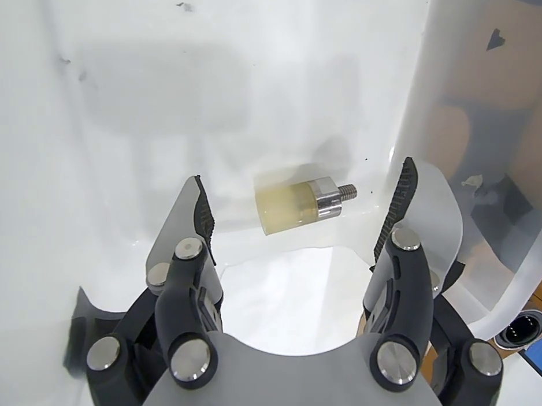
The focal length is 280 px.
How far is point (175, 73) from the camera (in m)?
0.12
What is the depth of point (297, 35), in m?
0.13
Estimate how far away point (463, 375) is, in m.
0.06
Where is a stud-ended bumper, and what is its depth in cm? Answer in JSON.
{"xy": [296, 209], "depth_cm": 15.6}
